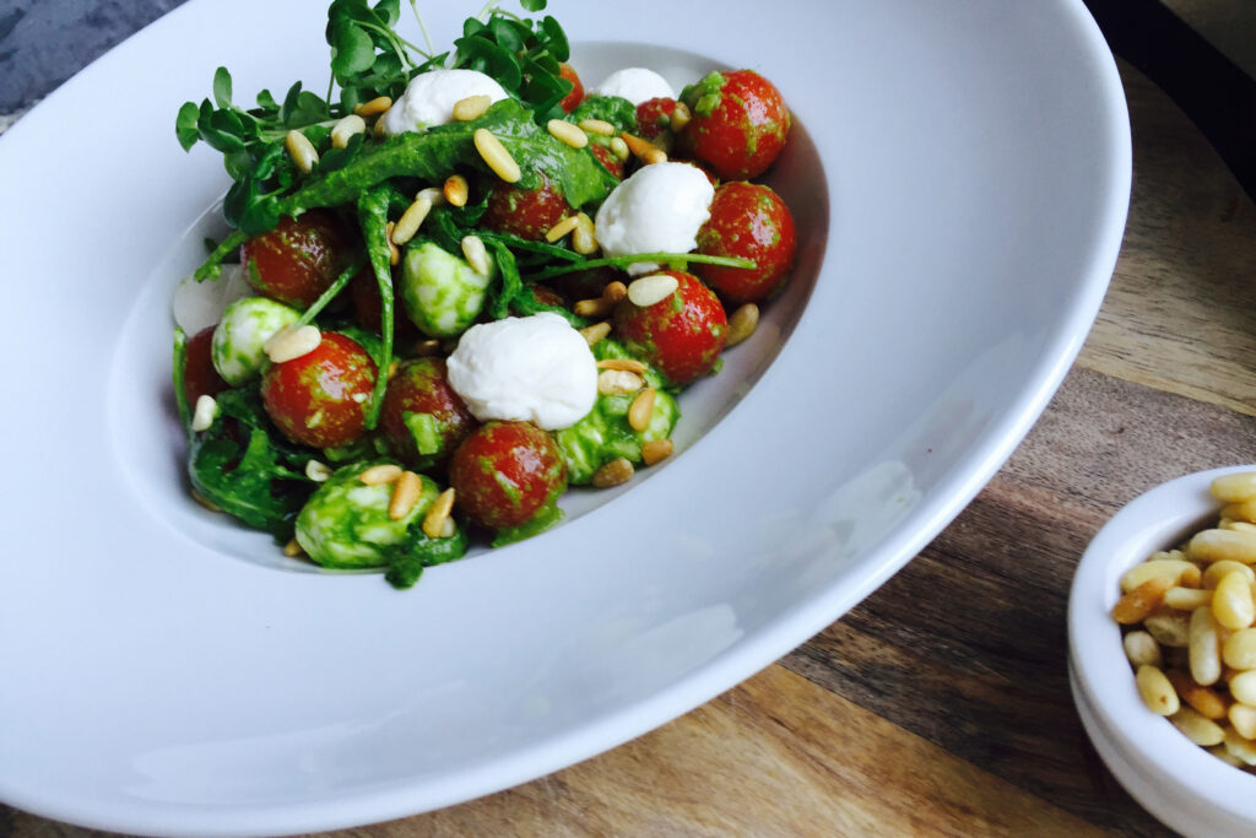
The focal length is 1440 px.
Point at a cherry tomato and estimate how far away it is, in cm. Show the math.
Location: (747, 241)
Opposite edges: (747, 184), (747, 302)
Apparent span = 302 - 184 = 118 px
Physical span ≈ 2.7 cm
Distance = focal length × physical span / apparent span = 1440 × 2.7 / 118 = 32.9 cm
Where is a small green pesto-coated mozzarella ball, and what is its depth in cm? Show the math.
Location: (248, 336)
Opposite edges: (220, 374), (272, 301)
Apparent span = √((272 - 220)² + (374 - 301)²) = 90 px
Physical span ≈ 2.0 cm
Distance = focal length × physical span / apparent span = 1440 × 2.0 / 90 = 32.0 cm
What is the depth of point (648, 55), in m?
0.380
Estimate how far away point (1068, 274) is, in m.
0.279
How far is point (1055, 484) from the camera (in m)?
0.314
